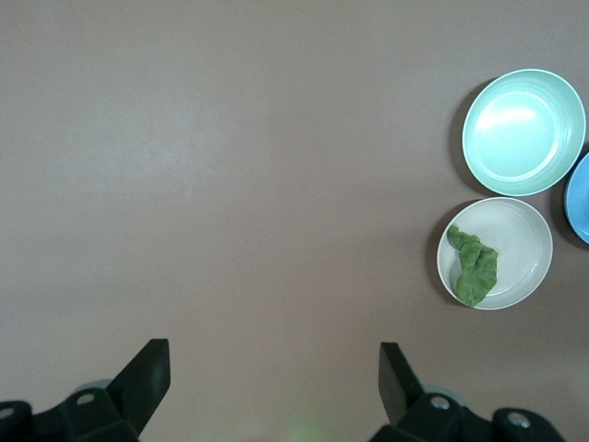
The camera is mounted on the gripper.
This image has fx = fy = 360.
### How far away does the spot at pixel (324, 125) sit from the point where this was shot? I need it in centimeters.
58 cm or so.

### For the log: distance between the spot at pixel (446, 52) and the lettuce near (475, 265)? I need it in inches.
Roughly 14 in in a straight line.

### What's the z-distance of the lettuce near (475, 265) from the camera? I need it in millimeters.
Somewhere near 611 mm.

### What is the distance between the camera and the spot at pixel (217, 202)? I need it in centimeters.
That's 60 cm.

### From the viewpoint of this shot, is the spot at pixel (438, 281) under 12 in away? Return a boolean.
False

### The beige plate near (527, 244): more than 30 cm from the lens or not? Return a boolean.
True

